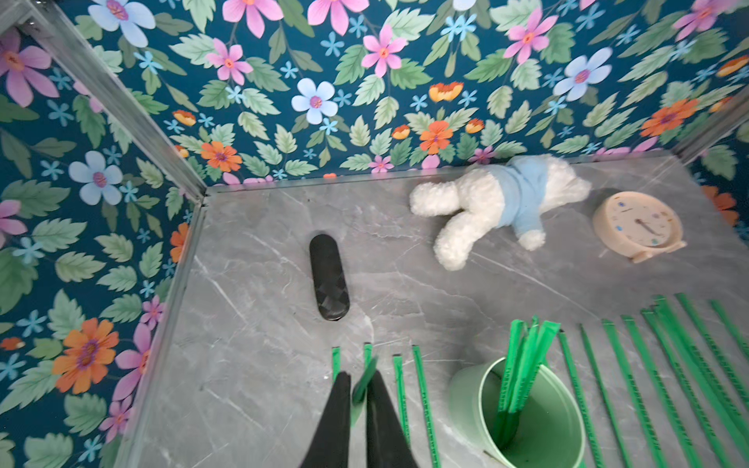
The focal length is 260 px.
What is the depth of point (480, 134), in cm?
57.8
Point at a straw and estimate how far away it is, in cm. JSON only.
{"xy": [667, 402], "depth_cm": 39.3}
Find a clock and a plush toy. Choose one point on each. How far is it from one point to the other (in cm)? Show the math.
Clock: pixel (636, 223), depth ≈ 50.0 cm
Plush toy: pixel (503, 195), depth ≈ 46.8 cm
Gap in the image plane ≈ 27.5 cm
Depth gap = 50.0 - 46.8 = 3.2 cm
Total distance = sqrt(gap in the image plane^2 + depth gap^2) = sqrt(27.5^2 + 3.2^2) = 27.7 cm
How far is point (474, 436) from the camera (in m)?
0.32
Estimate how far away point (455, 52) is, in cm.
43.8
